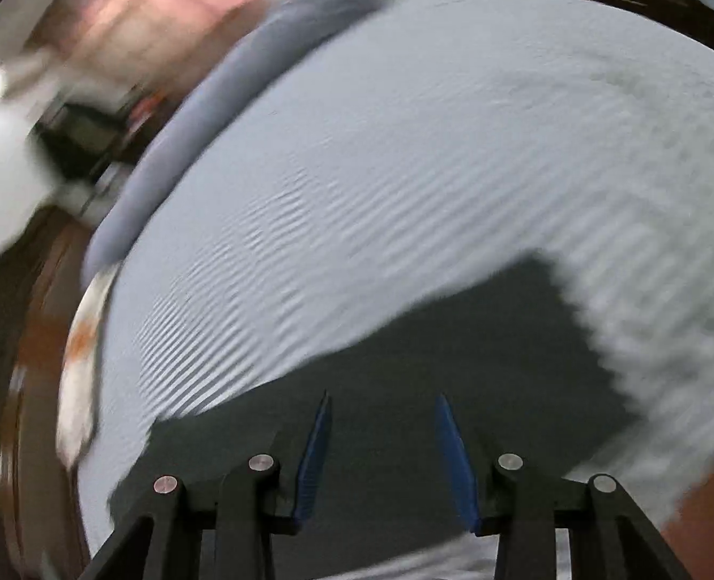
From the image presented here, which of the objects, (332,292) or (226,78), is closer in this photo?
(332,292)

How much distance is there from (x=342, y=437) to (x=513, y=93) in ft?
1.191

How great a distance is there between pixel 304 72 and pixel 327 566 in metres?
0.896

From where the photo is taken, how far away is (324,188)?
1.213 ft

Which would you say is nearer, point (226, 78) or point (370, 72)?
point (370, 72)

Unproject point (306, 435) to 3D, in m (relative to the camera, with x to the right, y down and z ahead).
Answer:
(-0.016, 0.043, 0.091)

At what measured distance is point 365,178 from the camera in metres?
0.334

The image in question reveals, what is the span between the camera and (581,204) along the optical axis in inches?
7.49

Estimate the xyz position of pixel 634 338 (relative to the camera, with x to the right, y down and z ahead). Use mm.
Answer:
(162, 26, 140)

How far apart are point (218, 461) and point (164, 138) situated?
1024mm

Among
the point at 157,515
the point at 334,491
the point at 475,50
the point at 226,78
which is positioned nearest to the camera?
the point at 157,515

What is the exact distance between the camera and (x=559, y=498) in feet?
0.188

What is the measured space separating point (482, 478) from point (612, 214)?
0.679 feet

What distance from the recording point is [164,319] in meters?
0.519

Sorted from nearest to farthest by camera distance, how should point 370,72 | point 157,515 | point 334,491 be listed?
point 157,515 < point 334,491 < point 370,72

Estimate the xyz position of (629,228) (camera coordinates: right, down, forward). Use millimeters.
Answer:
(182, -46, 163)

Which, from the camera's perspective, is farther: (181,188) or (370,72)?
(181,188)

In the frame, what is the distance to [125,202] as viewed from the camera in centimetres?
93.6

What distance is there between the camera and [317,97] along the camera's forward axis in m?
0.529

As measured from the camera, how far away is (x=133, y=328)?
0.636 m

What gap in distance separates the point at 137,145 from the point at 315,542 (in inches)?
109.58

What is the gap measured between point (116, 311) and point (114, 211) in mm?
420

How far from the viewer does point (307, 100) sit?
550 millimetres
